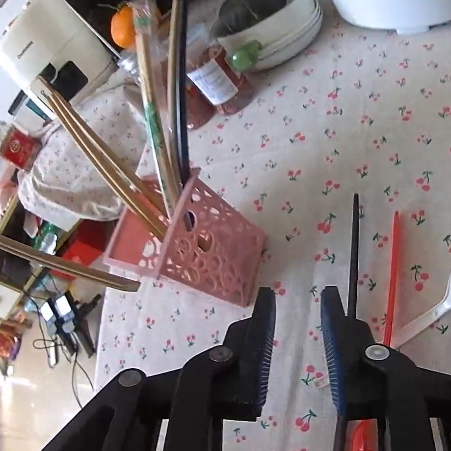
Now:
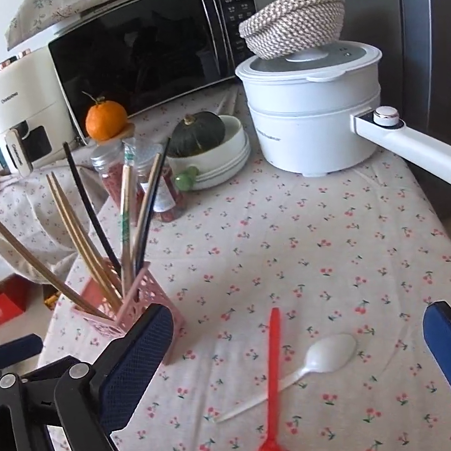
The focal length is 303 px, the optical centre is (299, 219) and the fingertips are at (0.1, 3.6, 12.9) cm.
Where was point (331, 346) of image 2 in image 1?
out of view
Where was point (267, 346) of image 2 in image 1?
[388, 268]
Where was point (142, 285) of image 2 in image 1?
[195, 201]
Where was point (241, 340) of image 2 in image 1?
[350, 262]
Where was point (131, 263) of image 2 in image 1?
[173, 173]
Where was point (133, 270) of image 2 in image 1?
[176, 183]
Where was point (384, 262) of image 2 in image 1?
out of view
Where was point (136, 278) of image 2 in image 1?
[182, 192]
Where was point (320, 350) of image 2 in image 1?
out of view
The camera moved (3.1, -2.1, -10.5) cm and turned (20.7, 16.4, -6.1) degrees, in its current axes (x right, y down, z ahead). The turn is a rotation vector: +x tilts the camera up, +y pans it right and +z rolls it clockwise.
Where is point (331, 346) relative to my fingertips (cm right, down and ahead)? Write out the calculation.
Match in image 1: out of view, so can't triangulate
Depth ≈ 27.4 cm
Right of the camera ≈ 3.0 cm
Down from the camera ≈ 12.3 cm
From the fingertips = (right, down, depth) - fingertips = (3.0, 12.3, 27.4) - (0.1, 3.6, 12.9) = (2.9, 8.7, 14.5) cm
If I closed now, would that point be between the fingertips? no
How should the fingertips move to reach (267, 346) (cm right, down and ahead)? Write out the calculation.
Match in image 1: (388, 268)
Lens distortion: too large to triangulate
Depth ≈ 29.3 cm
Right of the camera ≈ -3.3 cm
Down from the camera ≈ 13.1 cm
From the fingertips = (right, down, depth) - fingertips = (-3.3, 13.1, 29.3) - (0.1, 3.6, 12.9) = (-3.4, 9.5, 16.4) cm
If I closed now, would that point be between the fingertips? no
